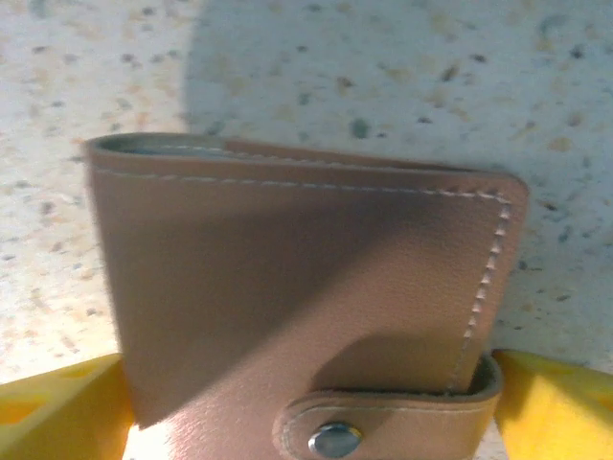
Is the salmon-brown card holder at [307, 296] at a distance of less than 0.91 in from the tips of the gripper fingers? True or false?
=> false
